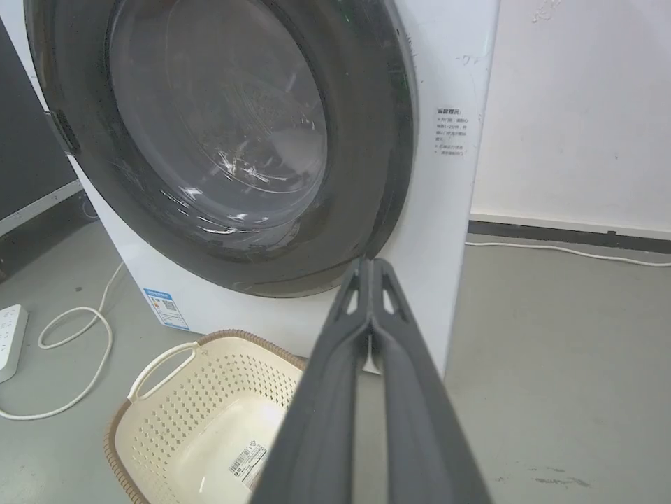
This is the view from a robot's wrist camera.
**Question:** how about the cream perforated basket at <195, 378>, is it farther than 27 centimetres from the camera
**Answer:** Yep.

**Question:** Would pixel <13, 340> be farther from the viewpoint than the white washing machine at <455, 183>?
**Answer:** Yep.

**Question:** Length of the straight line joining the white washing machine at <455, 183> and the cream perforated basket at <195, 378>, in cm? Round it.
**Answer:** 50 centimetres.

